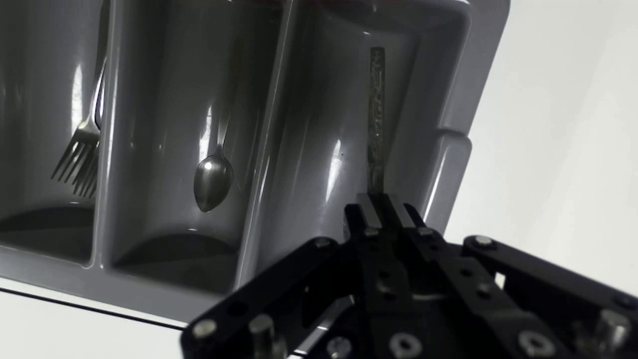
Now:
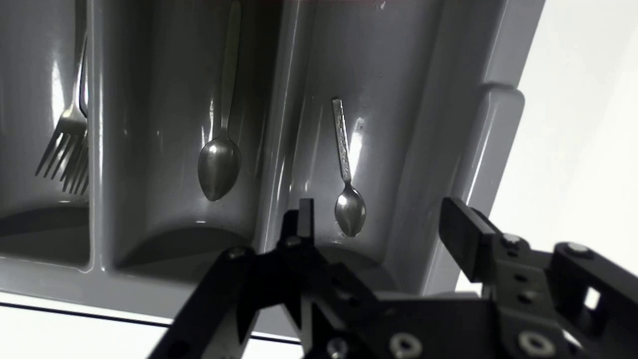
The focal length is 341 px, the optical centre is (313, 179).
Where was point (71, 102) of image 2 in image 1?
[87, 116]
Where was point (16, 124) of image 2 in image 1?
[38, 133]
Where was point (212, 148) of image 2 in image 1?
[207, 165]
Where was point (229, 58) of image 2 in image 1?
[227, 86]
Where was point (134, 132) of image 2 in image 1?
[139, 147]
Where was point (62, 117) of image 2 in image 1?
[78, 128]
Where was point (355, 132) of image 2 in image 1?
[335, 158]
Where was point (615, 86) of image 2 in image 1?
[575, 132]
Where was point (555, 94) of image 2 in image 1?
[519, 136]
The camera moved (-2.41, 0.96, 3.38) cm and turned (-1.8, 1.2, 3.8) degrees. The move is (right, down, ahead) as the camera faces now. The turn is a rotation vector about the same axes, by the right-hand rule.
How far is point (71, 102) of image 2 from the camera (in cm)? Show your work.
Match in image 1: (87, 116)
Lens distortion: small
Corrected for the turn = (87, 116) rotated by (1.8, -1.2, -3.8) degrees = (71, 120)
Parallax in y = 120 - 102 = 18 px
Pixels from centre = 120 - 179 = -59 px
Depth = (focal length * move down - pixels from centre * move ahead) / parallax = (341 * 0.96 - (-59) * 3.38) / 18 = (327.36 - (-199.42)) / 18 = 526.78 / 18 = 29.3 cm
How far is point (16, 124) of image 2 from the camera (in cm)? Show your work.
Match in image 1: (38, 133)
Lens distortion: small
Corrected for the turn = (38, 133) rotated by (1.8, -1.2, -3.8) degrees = (22, 140)
Parallax in y = 140 - 124 = 16 px
Pixels from centre = 140 - 179 = -39 px
Depth = (focal length * move down - pixels from centre * move ahead) / parallax = (341 * 0.96 - (-39) * 3.38) / 16 = (327.36 - (-131.82)) / 16 = 459.18 / 16 = 28.7 cm
